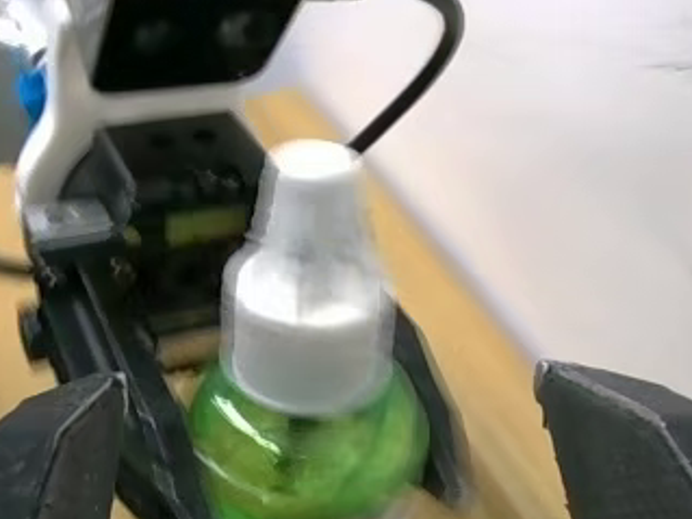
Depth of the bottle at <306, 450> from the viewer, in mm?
139 millimetres
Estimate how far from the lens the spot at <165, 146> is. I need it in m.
0.187 metres
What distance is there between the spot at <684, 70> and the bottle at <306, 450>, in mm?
226 millimetres
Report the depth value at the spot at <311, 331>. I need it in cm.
13.1 centimetres
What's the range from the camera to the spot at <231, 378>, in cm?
14.2 centimetres
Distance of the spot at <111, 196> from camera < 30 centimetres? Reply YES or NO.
YES
